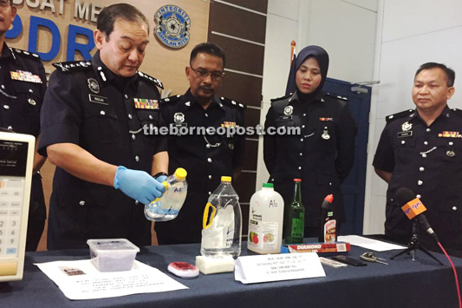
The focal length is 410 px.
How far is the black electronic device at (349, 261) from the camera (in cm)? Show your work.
Opposite edges: (333, 255), (365, 266)
True size ≈ 11.5 cm
Apparent size = √((365 - 333)² + (266 - 255)²) = 34 px
Depth = focal length × true size / apparent size = 410 × 11.5 / 34 = 138.7 cm
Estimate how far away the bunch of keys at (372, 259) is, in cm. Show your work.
Opposite edges: (359, 256), (386, 260)
True size ≈ 10.0 cm
Apparent size = √((386 - 359)² + (260 - 256)²) = 27 px
Depth = focal length × true size / apparent size = 410 × 10.0 / 27 = 151.9 cm
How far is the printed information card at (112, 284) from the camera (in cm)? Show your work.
Opposite edges: (35, 264), (188, 288)
True size ≈ 38.4 cm
Apparent size = √((188 - 35)² + (288 - 264)²) = 155 px
Depth = focal length × true size / apparent size = 410 × 38.4 / 155 = 101.6 cm
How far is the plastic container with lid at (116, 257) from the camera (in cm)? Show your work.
Opposite edges: (89, 252), (139, 251)
True size ≈ 13.4 cm
Apparent size = √((139 - 89)² + (252 - 251)²) = 50 px
Depth = focal length × true size / apparent size = 410 × 13.4 / 50 = 109.9 cm
